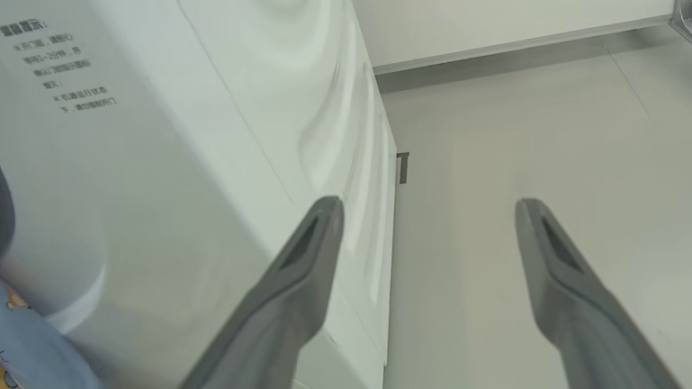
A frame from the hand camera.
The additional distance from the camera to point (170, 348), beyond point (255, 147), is 0.104 m.
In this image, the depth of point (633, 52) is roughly 0.769 m.
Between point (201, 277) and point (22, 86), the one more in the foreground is point (22, 86).
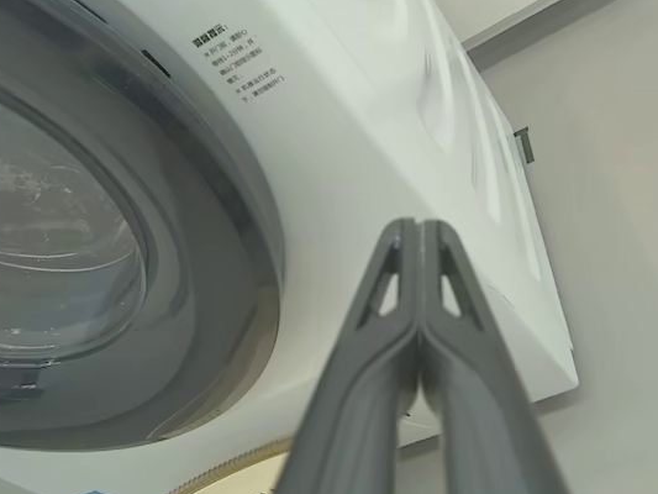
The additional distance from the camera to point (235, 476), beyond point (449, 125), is 0.093 m.
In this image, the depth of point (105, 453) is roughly 0.615 m.
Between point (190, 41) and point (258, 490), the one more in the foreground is point (190, 41).
